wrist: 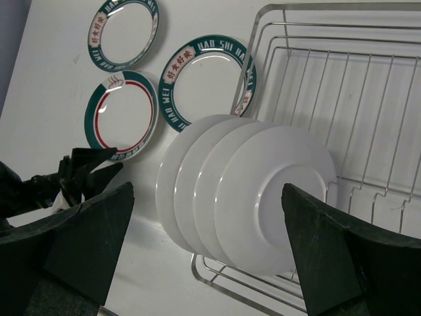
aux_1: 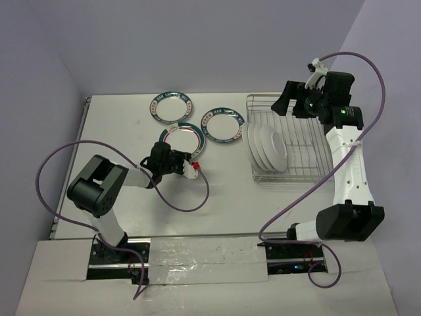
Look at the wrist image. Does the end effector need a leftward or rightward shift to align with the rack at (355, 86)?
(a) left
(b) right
(b)
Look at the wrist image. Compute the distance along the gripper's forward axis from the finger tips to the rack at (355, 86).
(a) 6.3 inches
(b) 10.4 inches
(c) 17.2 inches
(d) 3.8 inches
(b)
